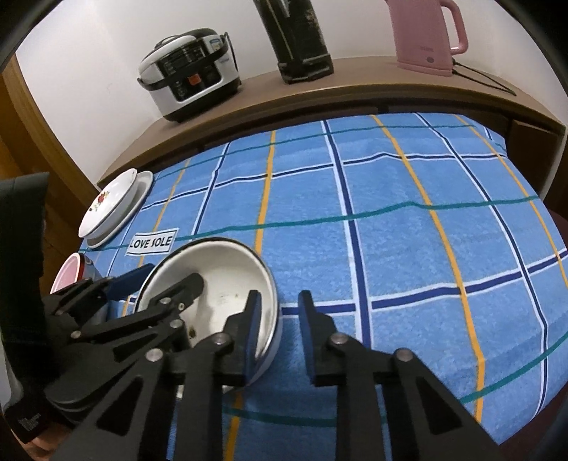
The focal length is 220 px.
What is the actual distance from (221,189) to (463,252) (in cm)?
26.4

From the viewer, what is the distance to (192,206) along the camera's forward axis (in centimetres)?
26.0

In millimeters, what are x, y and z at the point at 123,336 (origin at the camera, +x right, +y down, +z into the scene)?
(-83, 50, 88)

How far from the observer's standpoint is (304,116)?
1.057 feet

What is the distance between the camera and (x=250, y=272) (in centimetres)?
14.9

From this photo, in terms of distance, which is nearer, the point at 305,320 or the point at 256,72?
the point at 305,320

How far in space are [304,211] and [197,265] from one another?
10.6 centimetres

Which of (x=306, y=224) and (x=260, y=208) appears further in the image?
(x=260, y=208)

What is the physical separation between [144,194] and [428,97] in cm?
52.7

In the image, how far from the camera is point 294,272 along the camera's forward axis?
16.6cm

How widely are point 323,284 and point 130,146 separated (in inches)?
28.16

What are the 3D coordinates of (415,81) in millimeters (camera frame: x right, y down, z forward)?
(242, -285, 243)

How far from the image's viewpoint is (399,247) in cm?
14.8

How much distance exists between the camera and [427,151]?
0.647 ft

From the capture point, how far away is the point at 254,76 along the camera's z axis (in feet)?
1.845

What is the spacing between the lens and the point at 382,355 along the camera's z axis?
0.212 feet

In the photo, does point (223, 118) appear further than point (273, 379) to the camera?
Yes

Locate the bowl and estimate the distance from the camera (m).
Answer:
[219, 269], 0.160 m
